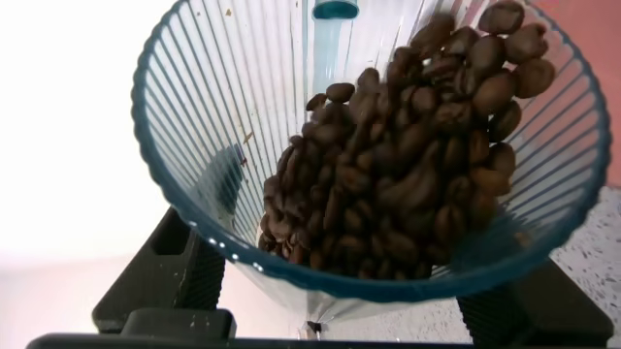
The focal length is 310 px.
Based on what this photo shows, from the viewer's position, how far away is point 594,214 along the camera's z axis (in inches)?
6.70

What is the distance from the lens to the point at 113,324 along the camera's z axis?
0.064m

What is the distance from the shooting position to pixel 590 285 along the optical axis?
6.90 inches

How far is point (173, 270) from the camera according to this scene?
0.074 metres

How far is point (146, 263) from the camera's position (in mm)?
75

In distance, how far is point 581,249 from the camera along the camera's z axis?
178 millimetres

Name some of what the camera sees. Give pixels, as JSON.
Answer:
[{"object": "cup", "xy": [359, 145]}]

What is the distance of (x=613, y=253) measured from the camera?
0.534 feet
